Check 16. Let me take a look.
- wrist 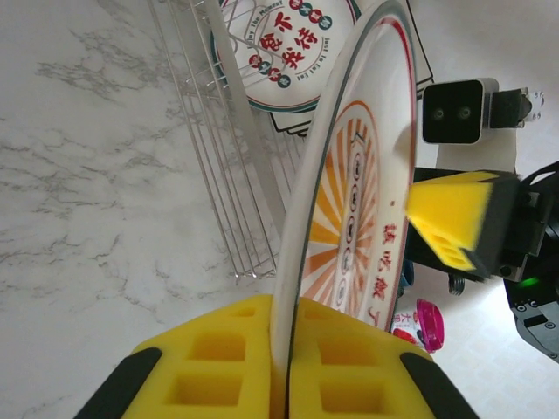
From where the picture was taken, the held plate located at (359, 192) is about 16 centimeters away.
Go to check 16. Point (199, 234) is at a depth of 35 centimeters.
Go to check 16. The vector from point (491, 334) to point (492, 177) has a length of 69 centimeters.
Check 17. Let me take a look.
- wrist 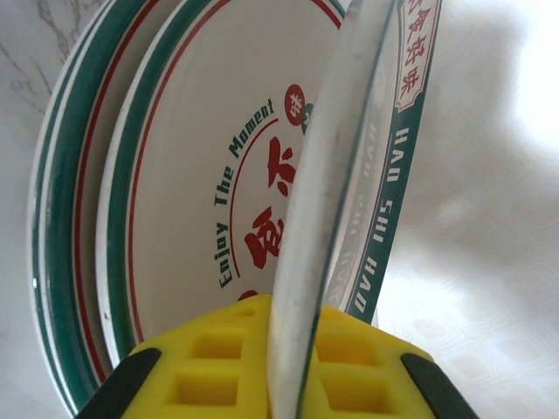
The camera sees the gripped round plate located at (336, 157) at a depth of 5 centimeters.
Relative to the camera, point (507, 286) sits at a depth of 27 centimeters.
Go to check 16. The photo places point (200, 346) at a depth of 7 centimeters.
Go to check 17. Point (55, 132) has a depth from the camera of 6 centimeters.
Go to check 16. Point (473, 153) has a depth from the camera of 23 centimeters.
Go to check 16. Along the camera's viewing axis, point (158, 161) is 33 centimeters out.
